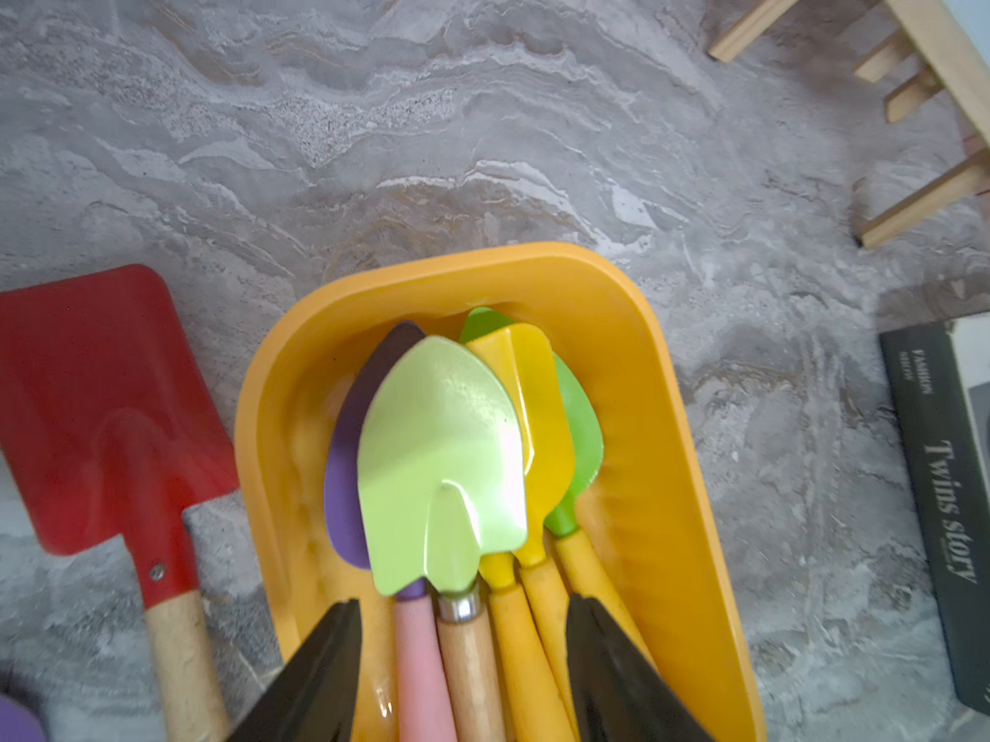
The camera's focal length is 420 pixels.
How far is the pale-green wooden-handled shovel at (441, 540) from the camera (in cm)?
16.9
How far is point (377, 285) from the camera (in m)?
0.136
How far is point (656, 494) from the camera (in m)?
0.193
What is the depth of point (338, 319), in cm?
14.6
